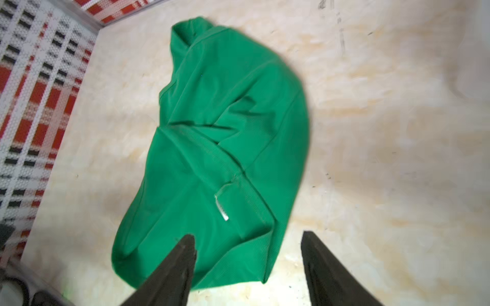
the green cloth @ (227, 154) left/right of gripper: left
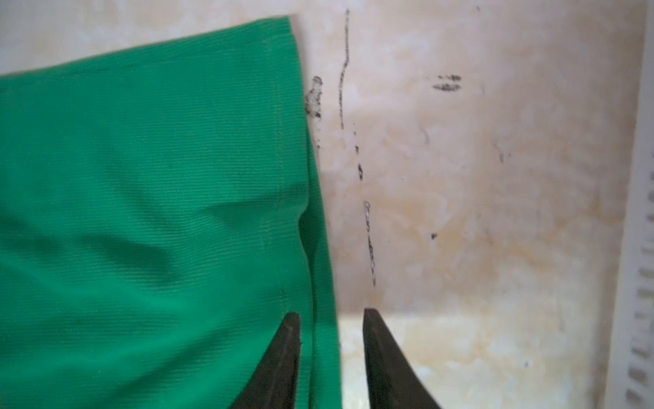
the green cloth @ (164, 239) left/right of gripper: left
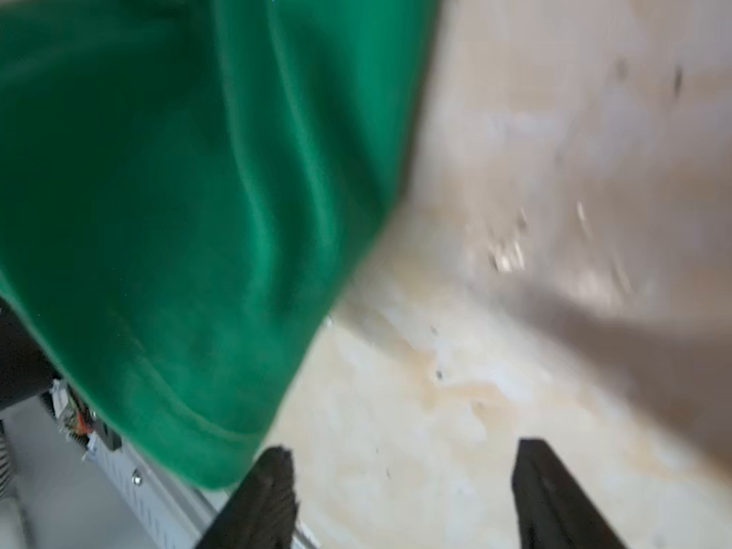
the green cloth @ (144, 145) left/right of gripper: left
